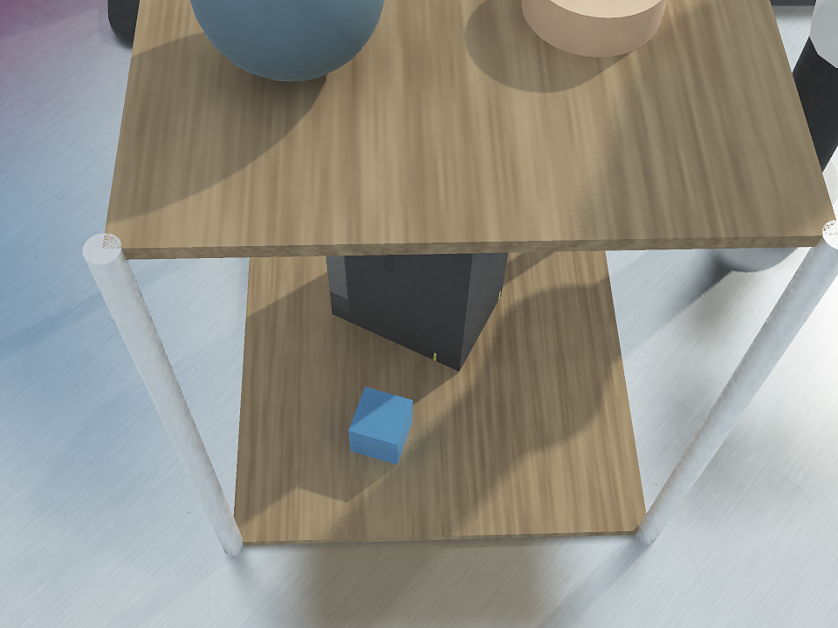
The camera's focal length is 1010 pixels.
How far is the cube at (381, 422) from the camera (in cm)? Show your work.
Real size ≈ 3.9 cm
Opposite edges: (371, 456), (390, 393)
Size in the image = √((390 - 371)² + (456 - 393)²) = 66 px
Distance = focal length · real size / size in the image = 1010 · 3.9 / 66 = 59.7 cm
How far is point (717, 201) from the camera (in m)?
0.34
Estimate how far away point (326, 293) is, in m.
0.67
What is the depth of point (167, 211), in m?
0.33
